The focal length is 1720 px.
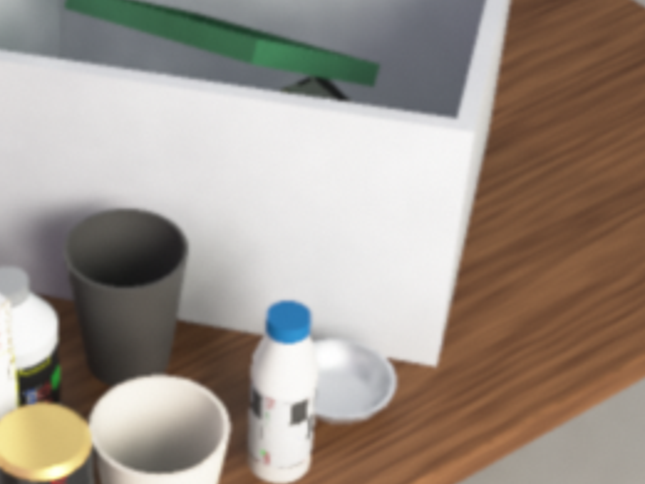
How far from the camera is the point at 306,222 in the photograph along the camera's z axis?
4.133 feet

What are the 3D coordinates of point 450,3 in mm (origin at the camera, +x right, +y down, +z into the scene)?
(103, -195, 1461)

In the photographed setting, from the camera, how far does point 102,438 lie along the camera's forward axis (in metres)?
1.140

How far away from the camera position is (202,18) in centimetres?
147.6

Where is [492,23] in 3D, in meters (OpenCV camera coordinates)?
(0.121, -0.157, 1.284)

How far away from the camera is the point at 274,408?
1176 millimetres

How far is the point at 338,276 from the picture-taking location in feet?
4.224

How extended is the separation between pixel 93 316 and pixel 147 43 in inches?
15.15

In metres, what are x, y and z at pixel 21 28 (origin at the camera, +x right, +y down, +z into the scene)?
(-0.251, -0.178, 1.432)

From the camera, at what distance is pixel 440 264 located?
1.261 m

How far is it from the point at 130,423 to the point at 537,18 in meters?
0.708

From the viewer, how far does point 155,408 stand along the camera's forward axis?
3.821 feet

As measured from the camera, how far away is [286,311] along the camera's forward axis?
3.780 feet

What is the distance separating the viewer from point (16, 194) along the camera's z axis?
1.297 metres
